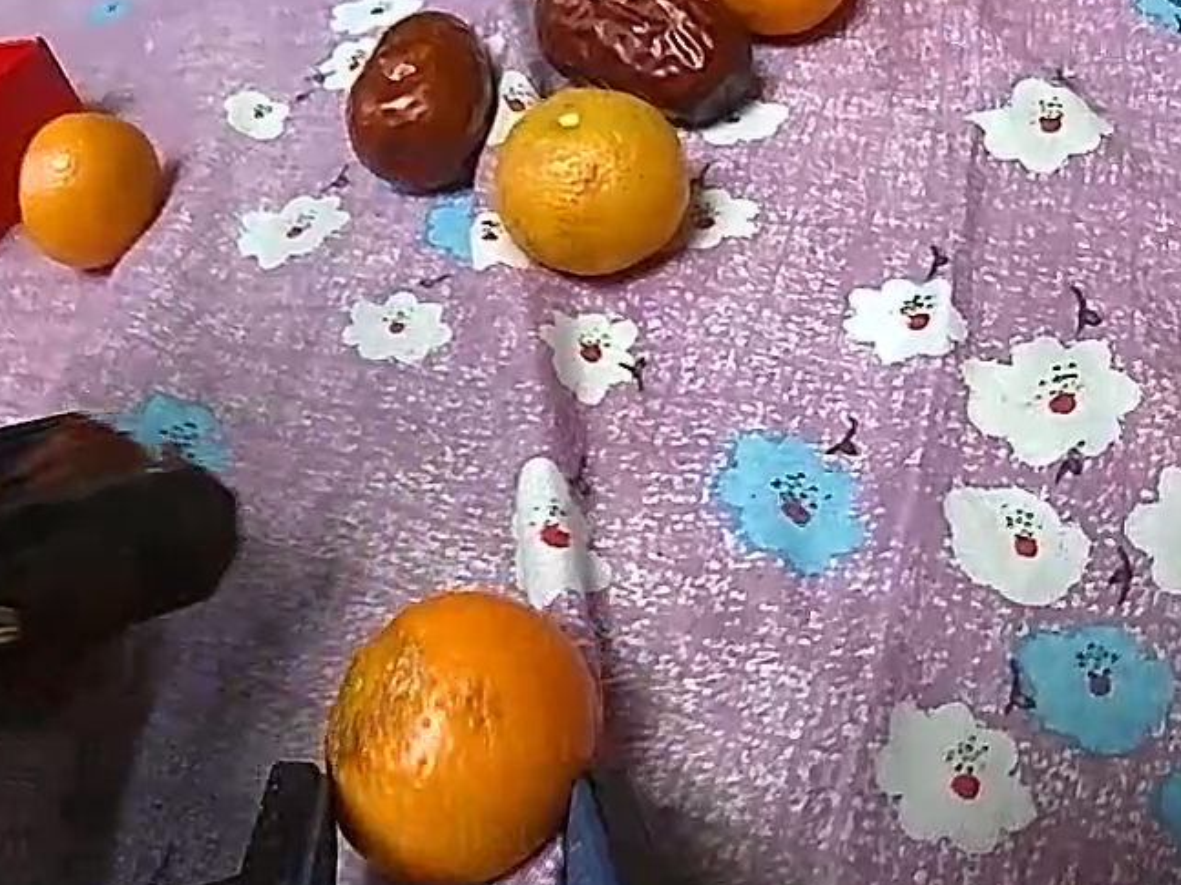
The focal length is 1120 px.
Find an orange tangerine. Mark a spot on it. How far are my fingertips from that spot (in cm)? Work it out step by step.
Where the fingertips would meet: at (446, 813), depth ≈ 12.9 cm
Orange tangerine: at (460, 736), depth ≈ 11.4 cm
Ahead = object depth - fingertip depth = 11.4 - 12.9 = -1.5 cm
Right of the fingertips ≈ 0.1 cm
Down from the fingertips ≈ -1.3 cm
Straight-line distance = √(ahead² + right² + down²) = √((-1.5)² + 0.1² + (-1.3)²) = 2.0 cm
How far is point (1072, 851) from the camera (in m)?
0.111
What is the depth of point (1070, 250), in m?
0.158
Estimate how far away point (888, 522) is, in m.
0.143
